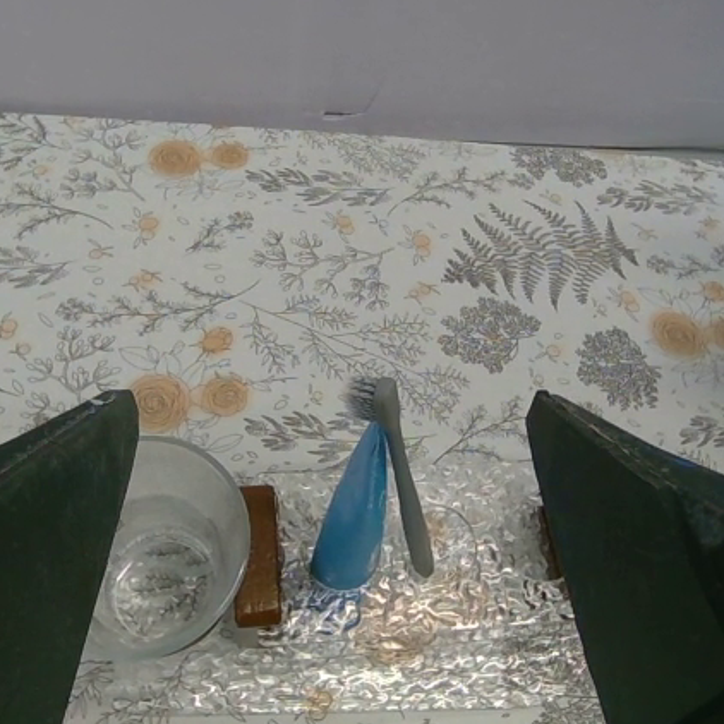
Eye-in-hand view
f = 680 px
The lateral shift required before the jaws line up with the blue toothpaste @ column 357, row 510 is 0.8 centimeters to the right.
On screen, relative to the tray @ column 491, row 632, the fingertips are higher.
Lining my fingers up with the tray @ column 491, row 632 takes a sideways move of 8.1 centimeters to the right.
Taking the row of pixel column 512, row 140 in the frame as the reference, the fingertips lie below it.
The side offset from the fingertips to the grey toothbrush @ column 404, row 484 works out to 2.7 centimeters to the right.
